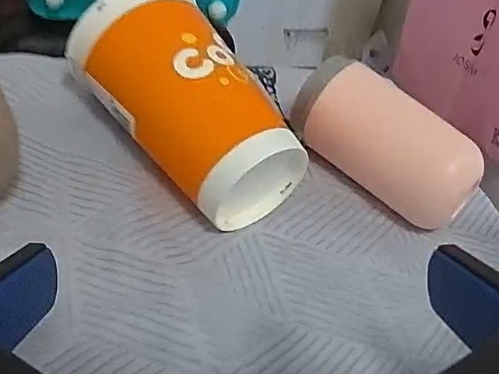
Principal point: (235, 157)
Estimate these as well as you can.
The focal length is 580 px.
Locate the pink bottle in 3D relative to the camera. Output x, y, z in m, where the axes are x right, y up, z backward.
(0.084, -0.020, -0.314)
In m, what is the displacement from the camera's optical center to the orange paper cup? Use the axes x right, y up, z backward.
(-0.024, 0.005, -0.280)
